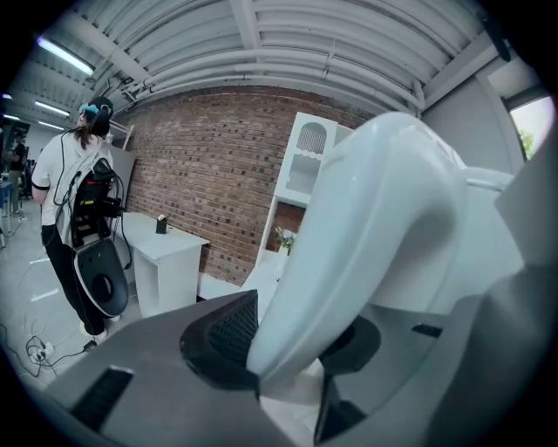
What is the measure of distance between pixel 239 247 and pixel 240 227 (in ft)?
0.643

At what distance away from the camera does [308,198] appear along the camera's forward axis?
2.785 feet

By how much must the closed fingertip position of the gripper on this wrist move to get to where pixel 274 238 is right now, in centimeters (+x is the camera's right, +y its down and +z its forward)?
(-5.3, 8.6, 110.8)

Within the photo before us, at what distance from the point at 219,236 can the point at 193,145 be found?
109.6 centimetres

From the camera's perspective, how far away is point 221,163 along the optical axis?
4.011 ft

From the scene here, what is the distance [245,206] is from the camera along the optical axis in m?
1.222

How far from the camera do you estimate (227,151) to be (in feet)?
3.982

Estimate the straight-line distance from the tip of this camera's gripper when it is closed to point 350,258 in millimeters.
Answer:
81

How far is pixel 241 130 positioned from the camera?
3.930 feet

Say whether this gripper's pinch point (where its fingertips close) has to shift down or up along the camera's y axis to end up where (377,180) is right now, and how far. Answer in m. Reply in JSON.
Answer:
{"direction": "up", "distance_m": 0.069}

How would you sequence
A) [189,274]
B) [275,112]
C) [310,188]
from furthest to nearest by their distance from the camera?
[275,112] → [189,274] → [310,188]

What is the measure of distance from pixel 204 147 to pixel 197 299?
1.689m

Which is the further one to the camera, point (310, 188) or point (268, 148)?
point (268, 148)

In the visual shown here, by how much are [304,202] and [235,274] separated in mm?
977

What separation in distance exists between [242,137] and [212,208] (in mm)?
796

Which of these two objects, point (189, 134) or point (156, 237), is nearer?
point (156, 237)

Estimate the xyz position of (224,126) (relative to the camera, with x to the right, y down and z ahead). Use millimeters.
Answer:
(-604, -1083, 1206)

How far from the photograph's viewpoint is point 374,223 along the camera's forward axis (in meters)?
0.039

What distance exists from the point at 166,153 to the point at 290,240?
1.849 m

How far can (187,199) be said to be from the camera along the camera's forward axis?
1.257 m

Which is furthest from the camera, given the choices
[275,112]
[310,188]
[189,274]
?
[275,112]

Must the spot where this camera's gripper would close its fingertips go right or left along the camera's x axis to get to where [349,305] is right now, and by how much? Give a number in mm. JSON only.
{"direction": "right", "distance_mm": 19}

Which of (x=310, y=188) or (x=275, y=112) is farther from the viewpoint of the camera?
(x=275, y=112)

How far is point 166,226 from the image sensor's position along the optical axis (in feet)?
3.973

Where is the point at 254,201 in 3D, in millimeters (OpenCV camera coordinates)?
(-234, -212, 1215)

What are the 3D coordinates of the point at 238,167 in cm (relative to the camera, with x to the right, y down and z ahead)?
(-40.0, -55.9, 121.3)

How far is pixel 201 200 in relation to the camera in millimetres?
1247
